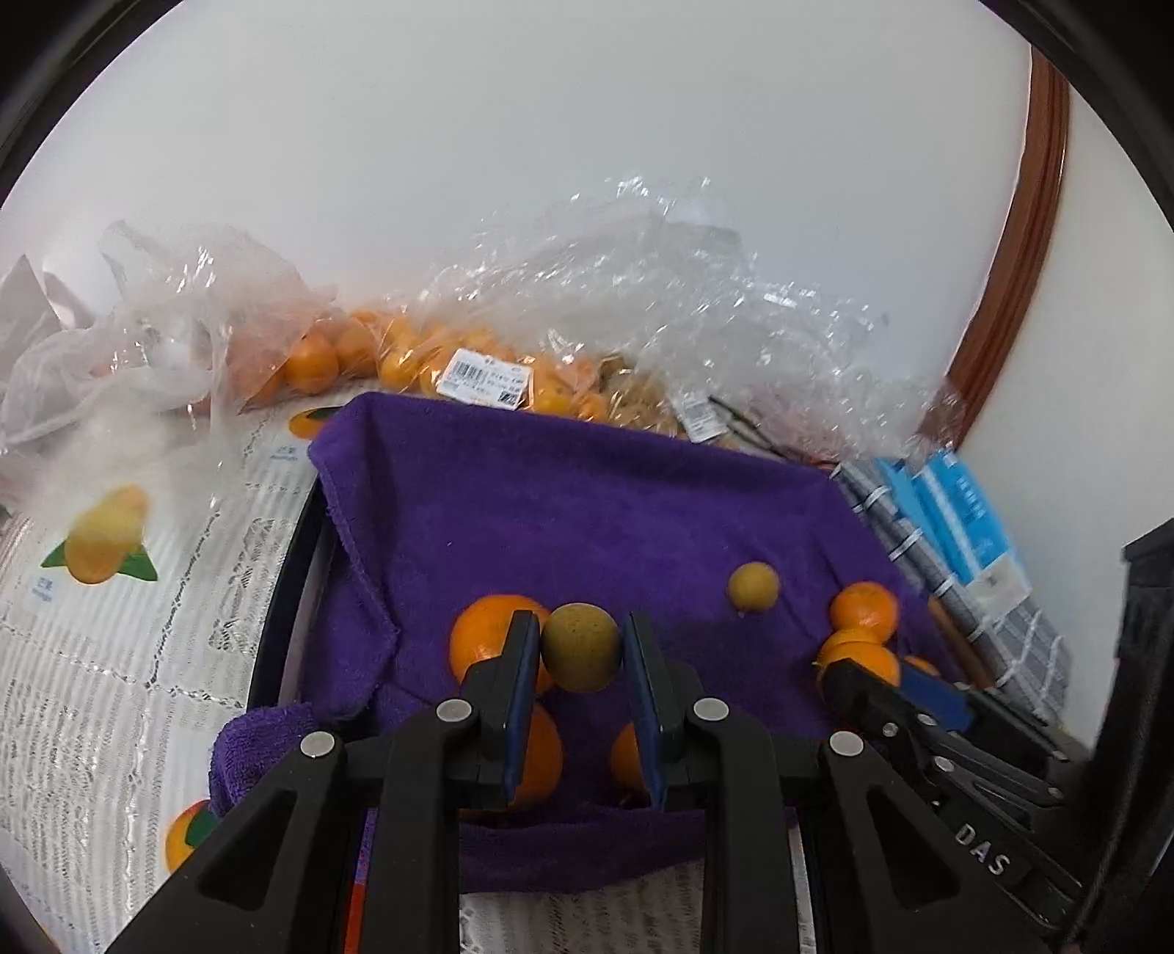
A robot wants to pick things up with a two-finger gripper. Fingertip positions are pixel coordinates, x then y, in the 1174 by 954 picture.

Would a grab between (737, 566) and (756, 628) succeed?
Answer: Yes

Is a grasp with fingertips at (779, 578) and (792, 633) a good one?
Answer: No

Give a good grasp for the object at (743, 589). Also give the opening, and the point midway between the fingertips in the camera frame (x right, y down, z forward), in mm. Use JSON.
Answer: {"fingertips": [[712, 579], [780, 616]], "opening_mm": 43, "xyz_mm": [87, 47, 220]}

